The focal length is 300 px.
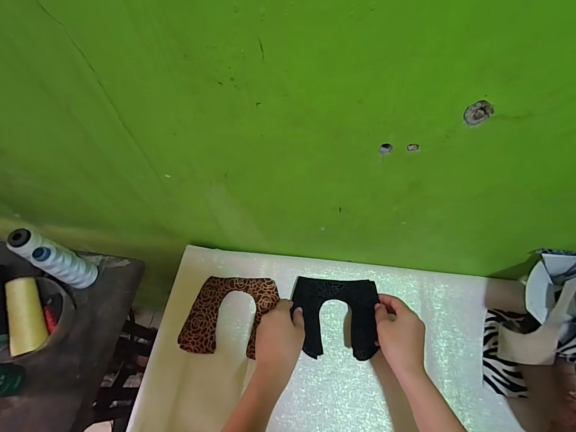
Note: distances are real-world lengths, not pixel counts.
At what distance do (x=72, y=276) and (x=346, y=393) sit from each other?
0.480m

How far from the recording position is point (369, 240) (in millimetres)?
469

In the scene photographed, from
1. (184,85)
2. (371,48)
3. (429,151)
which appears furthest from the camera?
(429,151)

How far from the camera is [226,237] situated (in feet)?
1.750

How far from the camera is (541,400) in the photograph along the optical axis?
0.409 m

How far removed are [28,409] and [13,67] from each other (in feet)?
1.555

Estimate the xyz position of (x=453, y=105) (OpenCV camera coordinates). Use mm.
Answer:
(135, -90, 241)

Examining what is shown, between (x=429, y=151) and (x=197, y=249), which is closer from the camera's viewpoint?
(x=429, y=151)

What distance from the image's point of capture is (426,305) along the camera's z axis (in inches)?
19.56

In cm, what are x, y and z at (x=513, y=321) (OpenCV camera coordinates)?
(35.7, 16.7, 46.7)

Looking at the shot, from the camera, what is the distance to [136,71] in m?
0.251

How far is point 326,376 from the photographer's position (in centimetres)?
44.7

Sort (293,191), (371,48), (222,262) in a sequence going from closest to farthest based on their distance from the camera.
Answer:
1. (371,48)
2. (293,191)
3. (222,262)

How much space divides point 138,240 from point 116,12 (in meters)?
0.465

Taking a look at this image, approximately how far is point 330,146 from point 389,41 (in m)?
0.108

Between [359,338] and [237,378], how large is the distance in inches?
7.85

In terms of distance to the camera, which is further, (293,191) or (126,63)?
(293,191)

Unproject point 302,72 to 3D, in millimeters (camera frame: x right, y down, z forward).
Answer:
(12, -113, 233)

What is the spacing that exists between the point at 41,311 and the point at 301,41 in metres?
0.546

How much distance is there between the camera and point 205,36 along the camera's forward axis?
0.219m

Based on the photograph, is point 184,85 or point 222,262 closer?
point 184,85

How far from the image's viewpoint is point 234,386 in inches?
17.42

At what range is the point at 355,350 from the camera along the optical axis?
463 millimetres
